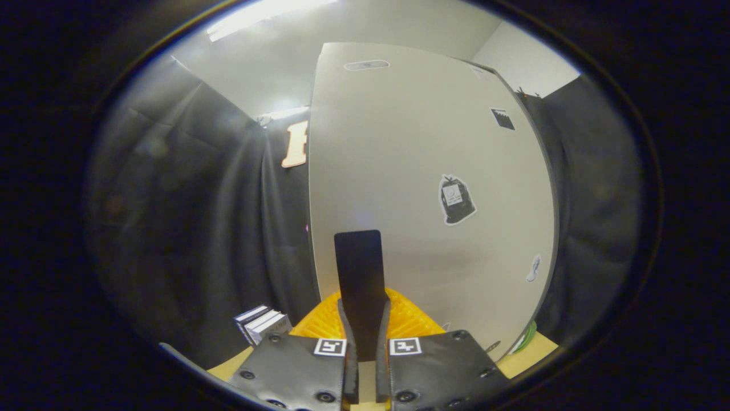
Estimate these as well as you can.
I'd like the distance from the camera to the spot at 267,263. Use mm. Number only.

711

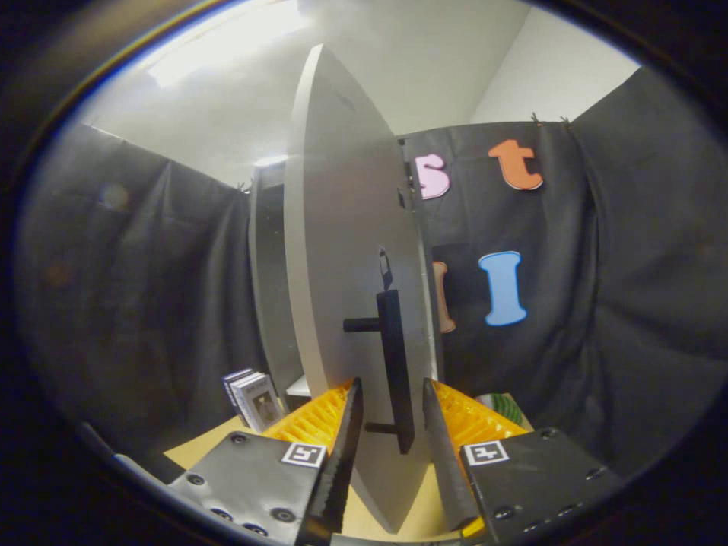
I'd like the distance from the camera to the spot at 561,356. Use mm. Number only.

642

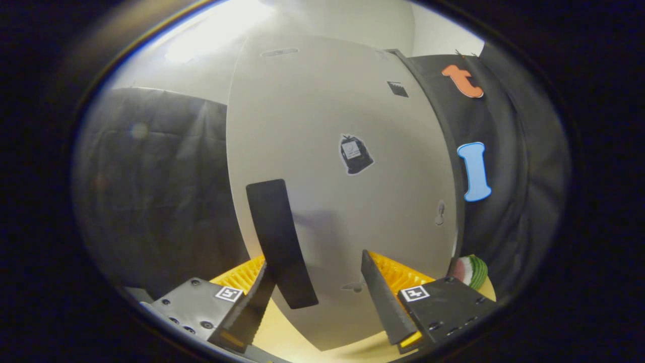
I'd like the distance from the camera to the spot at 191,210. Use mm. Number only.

541

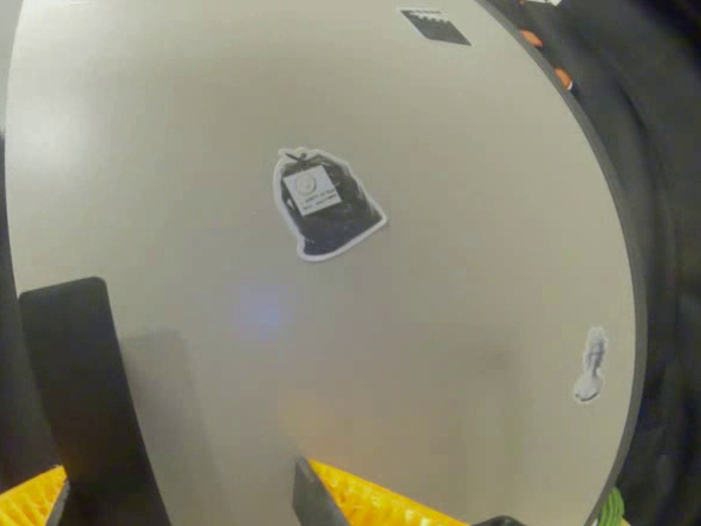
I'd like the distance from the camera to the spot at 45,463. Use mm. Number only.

498

